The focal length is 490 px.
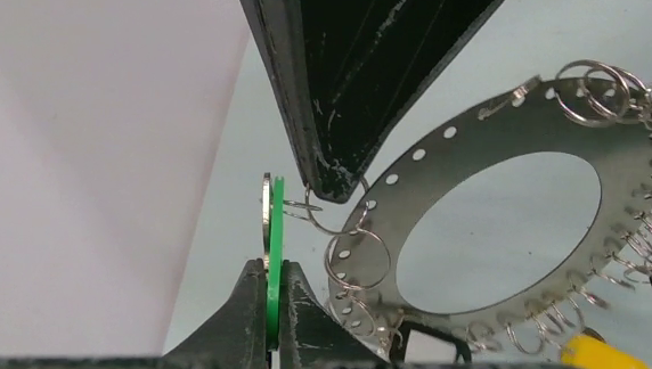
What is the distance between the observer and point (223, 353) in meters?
0.077

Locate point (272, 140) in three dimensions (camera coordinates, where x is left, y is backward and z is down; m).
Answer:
(0.070, -0.632, -0.056)

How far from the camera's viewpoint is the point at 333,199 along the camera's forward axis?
0.158m

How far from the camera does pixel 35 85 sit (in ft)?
1.808

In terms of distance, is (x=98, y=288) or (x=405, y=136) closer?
(x=405, y=136)

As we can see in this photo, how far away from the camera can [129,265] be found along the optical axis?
63.3 centimetres

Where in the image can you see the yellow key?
[608,366]

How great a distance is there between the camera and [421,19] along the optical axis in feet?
0.446

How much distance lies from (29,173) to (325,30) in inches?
21.53

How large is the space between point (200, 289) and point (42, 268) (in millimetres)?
197

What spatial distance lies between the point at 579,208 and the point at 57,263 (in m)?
0.554

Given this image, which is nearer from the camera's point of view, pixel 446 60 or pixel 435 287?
pixel 446 60

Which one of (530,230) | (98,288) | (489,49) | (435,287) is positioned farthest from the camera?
(98,288)

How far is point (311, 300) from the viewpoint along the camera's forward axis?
0.351 ft

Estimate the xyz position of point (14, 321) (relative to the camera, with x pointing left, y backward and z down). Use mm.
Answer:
(367, -535, 161)

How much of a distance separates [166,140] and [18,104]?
189 mm

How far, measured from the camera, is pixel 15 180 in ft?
1.761

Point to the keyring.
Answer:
[479, 140]

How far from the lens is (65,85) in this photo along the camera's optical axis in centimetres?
57.4
